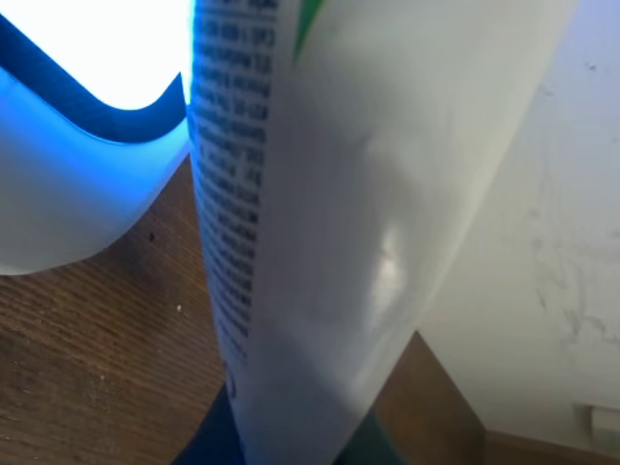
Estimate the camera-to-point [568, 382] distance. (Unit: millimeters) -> ~439 mm
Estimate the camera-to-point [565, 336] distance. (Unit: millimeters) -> ~354 mm
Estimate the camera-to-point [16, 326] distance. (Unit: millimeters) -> ~119 mm
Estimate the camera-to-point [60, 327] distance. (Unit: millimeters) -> ~130 mm
